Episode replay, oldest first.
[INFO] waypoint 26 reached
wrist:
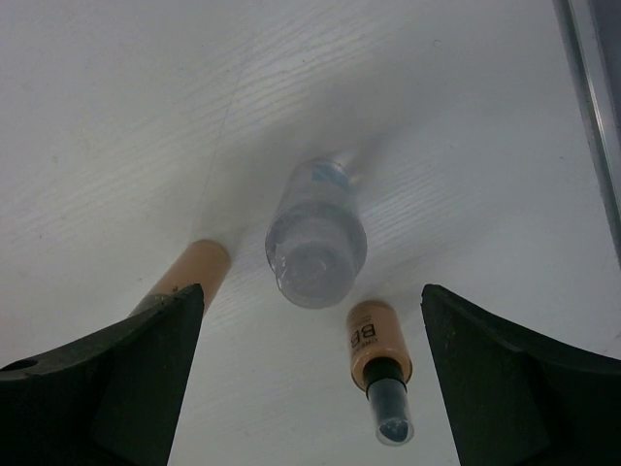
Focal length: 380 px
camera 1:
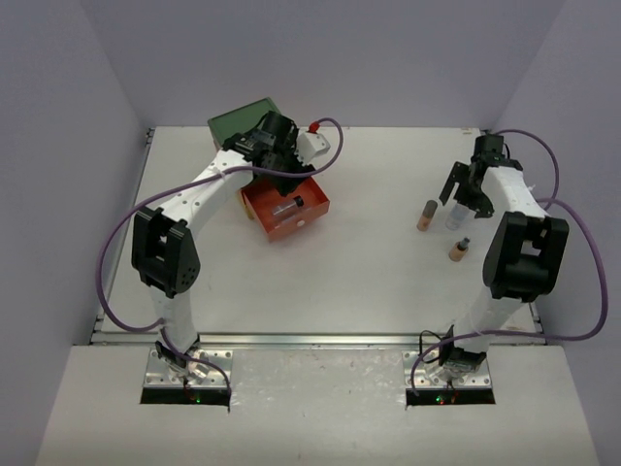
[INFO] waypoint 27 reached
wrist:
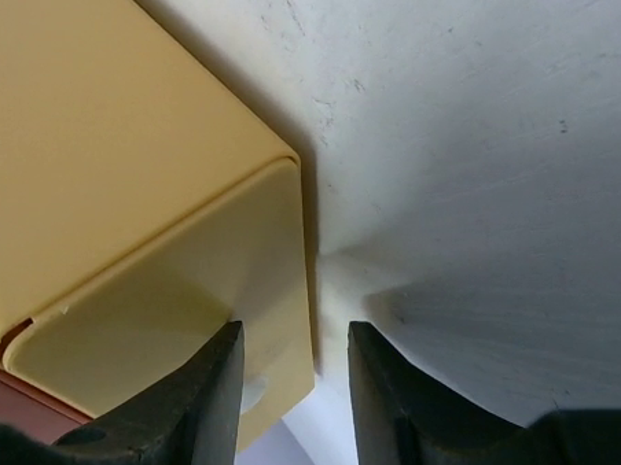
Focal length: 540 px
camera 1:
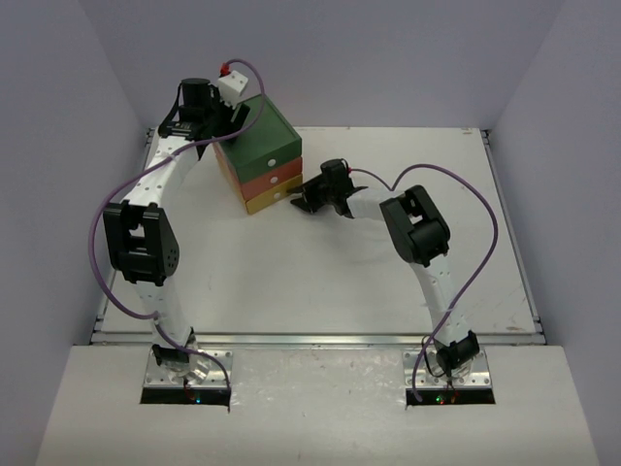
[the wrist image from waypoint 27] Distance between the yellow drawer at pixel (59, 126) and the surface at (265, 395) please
13.8 cm
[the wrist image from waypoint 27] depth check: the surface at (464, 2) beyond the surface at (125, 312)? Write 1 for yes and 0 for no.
0
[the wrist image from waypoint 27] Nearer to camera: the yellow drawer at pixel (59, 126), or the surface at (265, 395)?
the yellow drawer at pixel (59, 126)
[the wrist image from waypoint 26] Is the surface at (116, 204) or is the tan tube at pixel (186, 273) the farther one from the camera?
the surface at (116, 204)
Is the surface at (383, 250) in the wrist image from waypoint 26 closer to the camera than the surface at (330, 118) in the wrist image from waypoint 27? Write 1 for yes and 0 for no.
0
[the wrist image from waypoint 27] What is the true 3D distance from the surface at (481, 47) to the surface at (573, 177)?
2.0 cm
